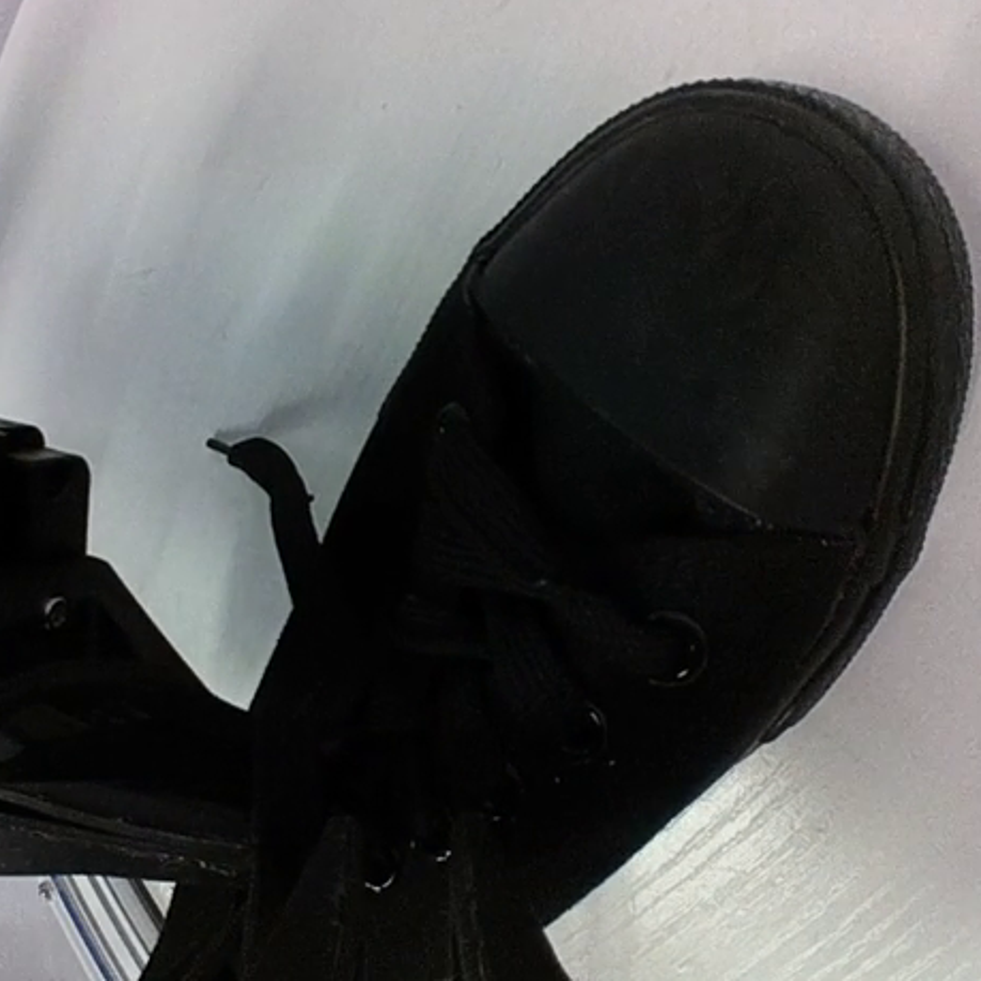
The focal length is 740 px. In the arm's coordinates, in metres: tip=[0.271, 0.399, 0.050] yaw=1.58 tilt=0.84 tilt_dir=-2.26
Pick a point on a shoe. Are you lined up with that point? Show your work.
Shoe: pixel (640, 511)
Going straight down, the gripper lands at: (598, 738)
Error right in the picture ~ 0.026 m
Error up in the picture ~ 0.045 m
Picture right, in the arm's axes = (cos(yaw), sin(yaw)) = (cos(1.58), sin(1.58)) = (-0.009, 1.000)
Picture up, in the arm's axes = (-sin(yaw), cos(yaw)) = (-1.000, -0.009)
Move = error right * picture right + error up * picture up = 0.026 * (-0.009, 1.000) + 0.045 * (-1.000, -0.009) = (-0.045, 0.026) m
Target = tip + move = (0.271, 0.399) + (-0.045, 0.026) = (0.226, 0.425) m
Distance to move = sqrt((-0.045)**2 + 0.026**2) = 0.052 m
Lined up (within 0.02 m)? 0.052 >= 0.02, so no
